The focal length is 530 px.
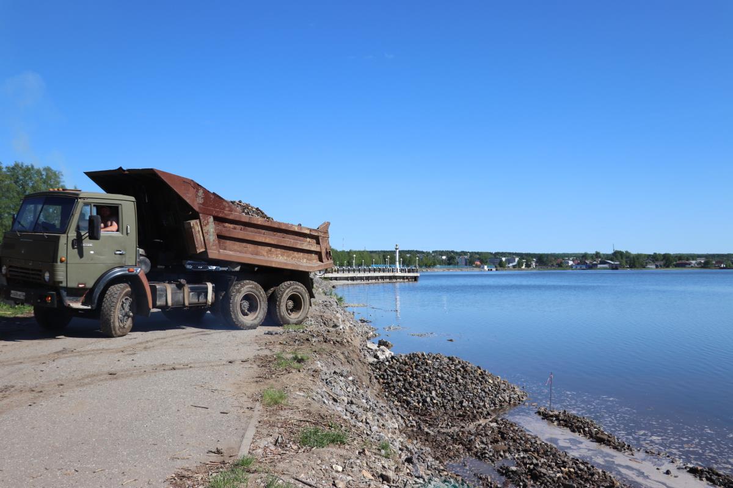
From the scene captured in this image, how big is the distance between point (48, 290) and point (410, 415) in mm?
8474

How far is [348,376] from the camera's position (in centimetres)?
1192

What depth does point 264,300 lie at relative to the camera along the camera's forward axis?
15.1m

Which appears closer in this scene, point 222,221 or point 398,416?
point 398,416

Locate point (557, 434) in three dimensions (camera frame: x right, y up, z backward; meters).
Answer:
(4.41, -4.41, -12.29)

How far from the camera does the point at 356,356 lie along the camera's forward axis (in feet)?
47.9

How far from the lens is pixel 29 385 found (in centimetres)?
831

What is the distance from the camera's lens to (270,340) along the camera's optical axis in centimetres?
1307

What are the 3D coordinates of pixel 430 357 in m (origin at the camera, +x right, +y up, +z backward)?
(2.00, -3.55, -16.64)

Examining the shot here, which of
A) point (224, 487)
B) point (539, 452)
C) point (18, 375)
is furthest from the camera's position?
point (539, 452)

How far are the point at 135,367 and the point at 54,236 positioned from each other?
3.78m

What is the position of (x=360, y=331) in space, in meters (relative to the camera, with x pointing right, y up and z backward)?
(-0.29, -4.02, -24.36)

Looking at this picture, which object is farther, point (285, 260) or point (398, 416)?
point (285, 260)

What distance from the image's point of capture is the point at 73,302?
37.7 ft

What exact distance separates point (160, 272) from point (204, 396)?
22.9 feet

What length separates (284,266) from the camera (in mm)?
15297

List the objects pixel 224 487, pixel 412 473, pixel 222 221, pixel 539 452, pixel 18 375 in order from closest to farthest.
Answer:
pixel 224 487 → pixel 412 473 → pixel 18 375 → pixel 539 452 → pixel 222 221

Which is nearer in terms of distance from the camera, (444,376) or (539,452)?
(539,452)

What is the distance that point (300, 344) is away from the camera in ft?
41.9

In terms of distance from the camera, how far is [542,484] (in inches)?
360

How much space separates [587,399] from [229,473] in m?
13.3

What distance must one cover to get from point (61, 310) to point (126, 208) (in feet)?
10.1

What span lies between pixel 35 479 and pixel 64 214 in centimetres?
796
